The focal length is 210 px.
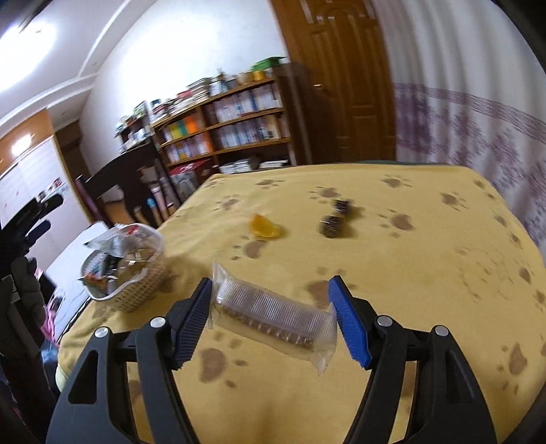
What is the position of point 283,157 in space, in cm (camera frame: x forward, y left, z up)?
(185.3, -11.1, 61.1)

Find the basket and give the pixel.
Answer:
(137,290)

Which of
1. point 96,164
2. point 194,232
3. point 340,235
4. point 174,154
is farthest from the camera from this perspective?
point 96,164

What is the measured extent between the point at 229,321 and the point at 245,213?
33.9cm

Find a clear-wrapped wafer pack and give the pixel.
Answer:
(273,316)

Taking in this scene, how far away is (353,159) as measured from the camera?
1.683 m

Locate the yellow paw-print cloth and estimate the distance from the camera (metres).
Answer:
[427,273], 0.212 metres

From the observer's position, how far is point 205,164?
1.910 metres

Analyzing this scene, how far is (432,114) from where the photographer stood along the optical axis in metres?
0.717

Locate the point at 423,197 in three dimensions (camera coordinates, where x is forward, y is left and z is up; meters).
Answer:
(0.331, -0.298, 0.054)

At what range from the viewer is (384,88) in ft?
3.941

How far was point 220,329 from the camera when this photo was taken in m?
0.234

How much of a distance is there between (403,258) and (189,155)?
7.749 feet

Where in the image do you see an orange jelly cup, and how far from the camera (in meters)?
[264,229], 0.350 meters

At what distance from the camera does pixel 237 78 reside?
1426mm

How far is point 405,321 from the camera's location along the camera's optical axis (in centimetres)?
17.8

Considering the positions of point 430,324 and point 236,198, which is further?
point 236,198

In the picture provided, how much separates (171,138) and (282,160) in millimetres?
1389

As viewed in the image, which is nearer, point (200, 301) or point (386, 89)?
point (200, 301)

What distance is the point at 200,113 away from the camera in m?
1.692

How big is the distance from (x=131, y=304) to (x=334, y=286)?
308 millimetres
